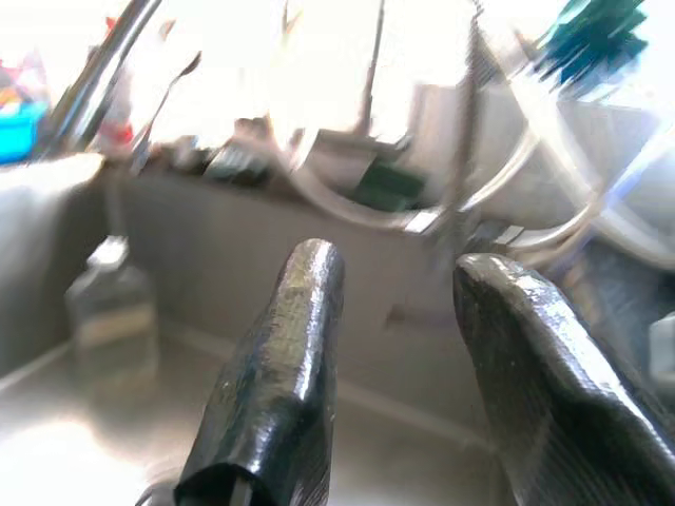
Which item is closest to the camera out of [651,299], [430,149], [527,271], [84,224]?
[527,271]

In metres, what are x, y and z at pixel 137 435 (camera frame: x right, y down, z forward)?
(-0.212, 0.204, 0.447)

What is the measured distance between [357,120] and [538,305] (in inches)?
15.03

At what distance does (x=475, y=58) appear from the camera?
25.7 centimetres

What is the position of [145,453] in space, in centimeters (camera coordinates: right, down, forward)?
(-19.6, 21.4, 42.9)

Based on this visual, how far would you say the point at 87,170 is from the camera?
20.12 inches

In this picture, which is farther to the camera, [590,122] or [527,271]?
[590,122]

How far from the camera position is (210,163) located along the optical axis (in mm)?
487

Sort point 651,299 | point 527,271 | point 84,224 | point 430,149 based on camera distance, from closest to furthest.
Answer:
point 527,271, point 651,299, point 430,149, point 84,224

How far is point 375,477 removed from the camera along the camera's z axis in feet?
1.384

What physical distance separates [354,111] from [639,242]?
27.4cm

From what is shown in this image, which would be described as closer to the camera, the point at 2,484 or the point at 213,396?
the point at 213,396

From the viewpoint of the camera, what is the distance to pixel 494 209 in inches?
16.60

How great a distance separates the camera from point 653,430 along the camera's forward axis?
5.4cm

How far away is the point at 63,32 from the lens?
533 mm

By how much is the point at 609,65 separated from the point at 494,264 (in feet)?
0.728

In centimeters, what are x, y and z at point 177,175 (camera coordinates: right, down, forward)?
(-18.9, -8.1, 50.2)

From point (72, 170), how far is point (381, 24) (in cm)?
38.3

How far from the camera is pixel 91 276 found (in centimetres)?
44.4

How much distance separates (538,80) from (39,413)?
560 mm

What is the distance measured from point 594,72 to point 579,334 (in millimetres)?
239

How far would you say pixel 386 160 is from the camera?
433mm

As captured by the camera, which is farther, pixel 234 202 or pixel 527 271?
pixel 234 202
